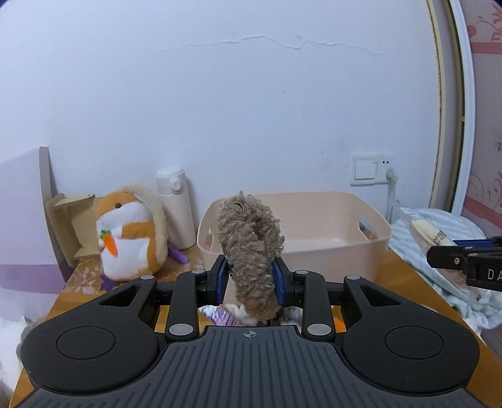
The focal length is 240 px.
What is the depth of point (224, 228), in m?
0.134
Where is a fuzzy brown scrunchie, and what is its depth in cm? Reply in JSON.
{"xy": [251, 241], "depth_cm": 12.9}
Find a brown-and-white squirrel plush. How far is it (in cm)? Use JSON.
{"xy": [131, 225], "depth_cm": 37.1}
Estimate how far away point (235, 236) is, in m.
0.129
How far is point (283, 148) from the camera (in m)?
0.533
